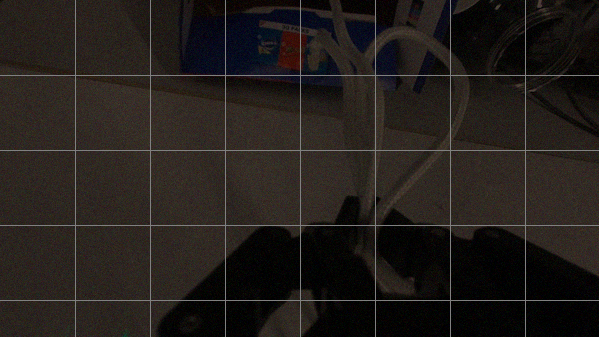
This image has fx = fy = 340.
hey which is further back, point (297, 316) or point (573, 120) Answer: point (573, 120)
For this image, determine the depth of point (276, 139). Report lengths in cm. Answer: ~36.0cm
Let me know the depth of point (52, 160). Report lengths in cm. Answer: ~26.8cm
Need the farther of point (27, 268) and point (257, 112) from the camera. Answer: point (257, 112)
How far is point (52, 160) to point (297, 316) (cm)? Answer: ~22.6cm
